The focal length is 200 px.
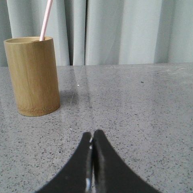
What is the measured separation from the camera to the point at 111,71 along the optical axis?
604mm

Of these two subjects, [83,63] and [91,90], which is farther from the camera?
[83,63]

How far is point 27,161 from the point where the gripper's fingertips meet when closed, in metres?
0.16

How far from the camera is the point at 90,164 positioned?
0.08 m

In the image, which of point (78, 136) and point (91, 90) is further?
point (91, 90)

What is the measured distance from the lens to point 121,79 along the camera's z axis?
53.7 centimetres

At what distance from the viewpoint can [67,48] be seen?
67.0cm

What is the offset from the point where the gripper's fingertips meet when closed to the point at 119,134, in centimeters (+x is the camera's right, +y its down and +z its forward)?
(3.4, 2.7, 17.8)

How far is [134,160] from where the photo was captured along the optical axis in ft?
0.80

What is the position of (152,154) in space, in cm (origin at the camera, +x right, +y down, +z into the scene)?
(7.0, 7.3, 25.5)

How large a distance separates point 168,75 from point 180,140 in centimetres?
30.5

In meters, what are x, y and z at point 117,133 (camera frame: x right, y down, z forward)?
(0.032, 0.056, 0.297)

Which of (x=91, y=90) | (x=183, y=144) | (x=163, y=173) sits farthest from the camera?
(x=91, y=90)

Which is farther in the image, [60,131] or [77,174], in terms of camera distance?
[60,131]

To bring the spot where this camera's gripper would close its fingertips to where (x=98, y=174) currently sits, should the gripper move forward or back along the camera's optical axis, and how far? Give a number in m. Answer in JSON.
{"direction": "back", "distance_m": 0.036}

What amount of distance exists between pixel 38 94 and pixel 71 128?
0.08m

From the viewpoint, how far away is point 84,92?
0.45 metres

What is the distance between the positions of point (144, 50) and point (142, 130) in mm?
438

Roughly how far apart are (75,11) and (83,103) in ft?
1.18

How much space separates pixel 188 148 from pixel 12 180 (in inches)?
8.58

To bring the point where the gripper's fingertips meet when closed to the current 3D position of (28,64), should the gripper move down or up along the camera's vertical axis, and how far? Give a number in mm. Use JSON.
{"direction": "up", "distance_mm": 79}

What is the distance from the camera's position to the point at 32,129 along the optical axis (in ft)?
1.02

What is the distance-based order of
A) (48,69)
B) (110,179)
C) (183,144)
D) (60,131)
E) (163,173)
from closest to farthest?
1. (110,179)
2. (163,173)
3. (183,144)
4. (60,131)
5. (48,69)

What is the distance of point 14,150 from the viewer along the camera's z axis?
266 millimetres

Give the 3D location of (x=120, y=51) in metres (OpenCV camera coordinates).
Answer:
(0.084, -0.162, 0.709)

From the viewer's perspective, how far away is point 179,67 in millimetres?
628

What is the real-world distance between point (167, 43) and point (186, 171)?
0.56 meters
